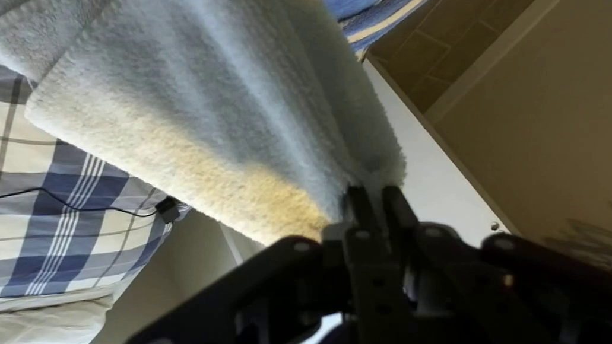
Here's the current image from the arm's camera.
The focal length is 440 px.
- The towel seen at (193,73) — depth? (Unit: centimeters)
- About 17.5 cm
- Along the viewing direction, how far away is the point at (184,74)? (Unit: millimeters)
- About 176 mm
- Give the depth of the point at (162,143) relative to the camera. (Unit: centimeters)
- About 18.2 cm
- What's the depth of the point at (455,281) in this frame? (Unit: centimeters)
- About 10.0 cm
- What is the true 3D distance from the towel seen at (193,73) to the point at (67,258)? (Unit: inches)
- About 41.0 in
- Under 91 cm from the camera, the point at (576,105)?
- No
